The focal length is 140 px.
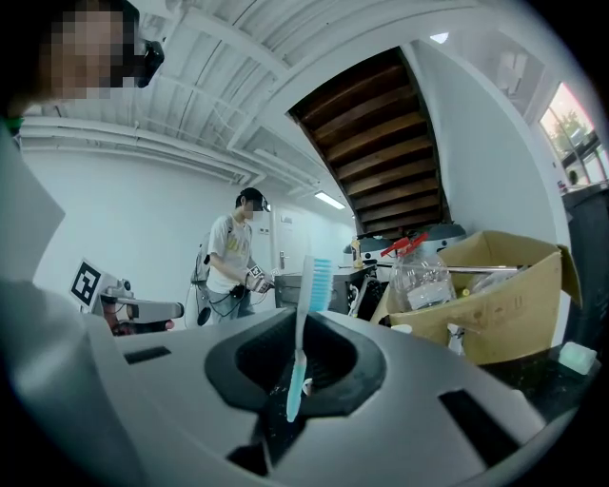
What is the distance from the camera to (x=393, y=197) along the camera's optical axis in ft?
5.66

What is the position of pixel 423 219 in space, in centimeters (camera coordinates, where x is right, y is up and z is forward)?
(183.0, 31.3, 177.7)

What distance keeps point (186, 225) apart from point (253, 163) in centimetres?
131.0

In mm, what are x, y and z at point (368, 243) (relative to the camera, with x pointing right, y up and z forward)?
(638, -38, 1308)

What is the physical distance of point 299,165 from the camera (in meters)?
2.30

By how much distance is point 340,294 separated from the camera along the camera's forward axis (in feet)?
2.04

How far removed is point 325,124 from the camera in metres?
1.36

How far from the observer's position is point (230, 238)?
39.95 inches

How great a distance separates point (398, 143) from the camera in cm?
126.6

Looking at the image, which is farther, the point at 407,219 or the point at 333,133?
the point at 407,219

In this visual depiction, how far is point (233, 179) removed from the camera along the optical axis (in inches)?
81.53

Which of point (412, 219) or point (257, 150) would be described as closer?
point (257, 150)

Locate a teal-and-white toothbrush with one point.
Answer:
(306, 285)

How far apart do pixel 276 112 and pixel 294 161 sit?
1071 mm

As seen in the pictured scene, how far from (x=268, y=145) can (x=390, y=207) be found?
2031 mm

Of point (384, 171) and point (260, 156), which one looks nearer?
point (384, 171)

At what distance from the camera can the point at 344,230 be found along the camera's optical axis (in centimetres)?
481.1

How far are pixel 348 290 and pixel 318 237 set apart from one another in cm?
309.0
